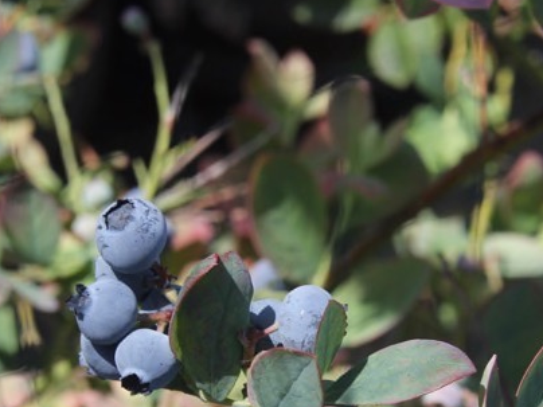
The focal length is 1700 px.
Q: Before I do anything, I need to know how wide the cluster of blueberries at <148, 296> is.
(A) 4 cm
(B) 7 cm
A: A
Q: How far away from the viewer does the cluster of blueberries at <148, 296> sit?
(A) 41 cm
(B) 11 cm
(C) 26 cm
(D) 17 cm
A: C
